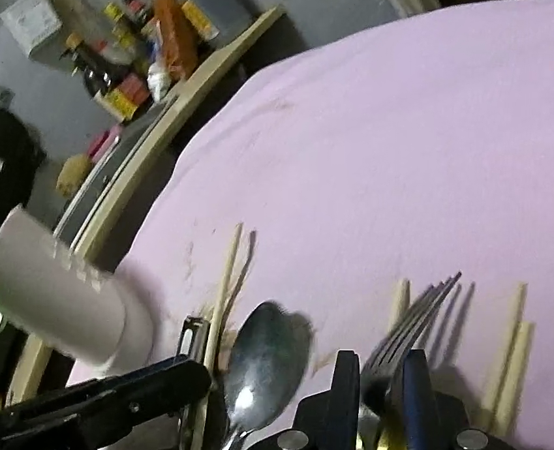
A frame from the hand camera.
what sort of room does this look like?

a kitchen

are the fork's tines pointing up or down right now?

pointing up

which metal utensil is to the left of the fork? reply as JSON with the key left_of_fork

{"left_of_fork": "spoon"}

what's the gap in depth from the fork near [411, 323] to pixel [426, 162]
(Unit: centimeters) Roughly is fine. Leave out the unit.

5

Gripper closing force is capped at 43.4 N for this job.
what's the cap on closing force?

43.4 N

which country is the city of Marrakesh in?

Marrakesh is in Morocco.

I'm wondering how far pixel [153, 242] is from the fork near [411, 323]. (Unit: centimeters) Roughly is fine. Leave out the unit.

25

